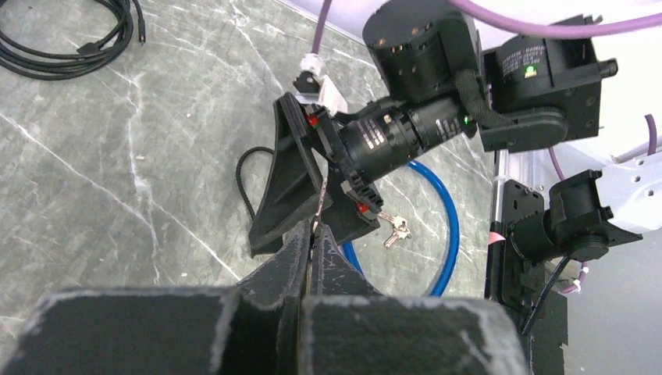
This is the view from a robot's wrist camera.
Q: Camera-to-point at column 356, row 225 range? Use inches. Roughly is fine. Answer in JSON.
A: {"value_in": 13}
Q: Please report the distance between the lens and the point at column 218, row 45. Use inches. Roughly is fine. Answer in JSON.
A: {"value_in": 18}
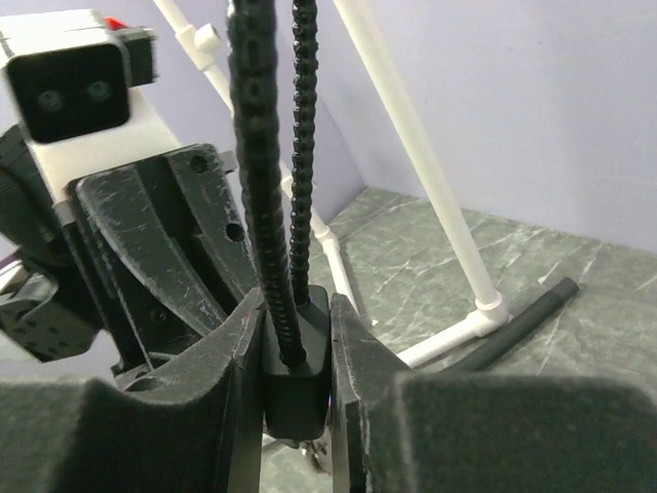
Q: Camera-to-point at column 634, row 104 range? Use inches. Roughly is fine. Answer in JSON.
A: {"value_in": 18}
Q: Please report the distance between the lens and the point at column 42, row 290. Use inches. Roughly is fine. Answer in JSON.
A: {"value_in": 11}
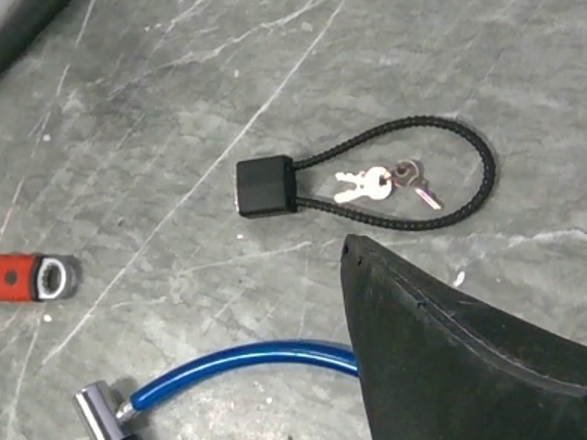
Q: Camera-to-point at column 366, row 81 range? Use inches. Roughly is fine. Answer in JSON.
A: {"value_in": 15}
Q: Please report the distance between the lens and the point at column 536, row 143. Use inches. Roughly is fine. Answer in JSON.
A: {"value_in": 13}
